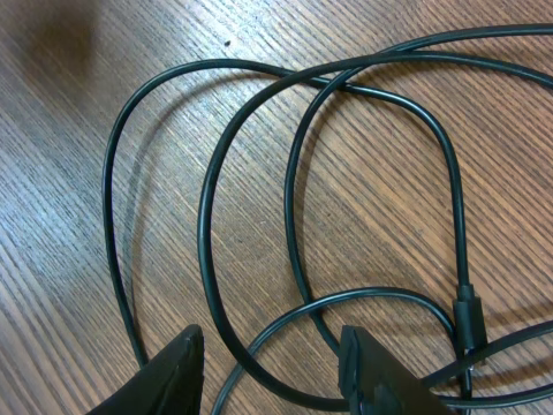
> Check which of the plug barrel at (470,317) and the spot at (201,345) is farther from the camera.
plug barrel at (470,317)
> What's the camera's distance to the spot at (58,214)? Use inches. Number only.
6.3
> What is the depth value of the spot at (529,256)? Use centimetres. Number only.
12.8
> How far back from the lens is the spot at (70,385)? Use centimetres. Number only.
15.6
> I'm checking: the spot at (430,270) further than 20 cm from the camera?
no
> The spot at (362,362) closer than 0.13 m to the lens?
yes
